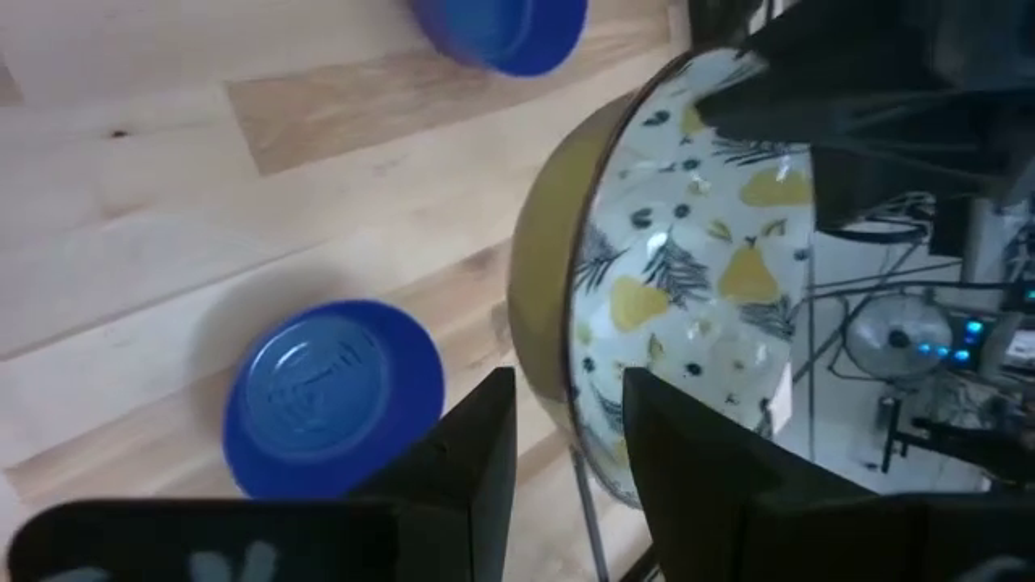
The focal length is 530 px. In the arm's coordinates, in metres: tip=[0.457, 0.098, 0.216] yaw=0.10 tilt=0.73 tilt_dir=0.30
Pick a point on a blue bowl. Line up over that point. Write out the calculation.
Blue bowl: pixel (335, 401)
Where the gripper would land: (260, 257)
Error right in the image ≈ 0.031 m
Error up in the image ≈ -0.089 m
Image right, in the arm's axes = (cos(yaw), sin(yaw)) = (cos(0.10), sin(0.10)) = (0.995, 0.100)
Image up, in the arm's axes = (-sin(yaw), cos(yaw)) = (-0.100, 0.995)
Move = error right × image right + error up × image up = 0.031 × (0.995, 0.100) + (-0.089) × (-0.100, 0.995) = (0.040, -0.085) m
New position = tip + move = (0.457, 0.098) + (0.040, -0.085) = (0.497, 0.013) m
Distance to move = √(0.040² + (-0.085)²) = 0.094 m
Lined up before the move (within 0.02 m)? 0.094 ≥ 0.02, so no
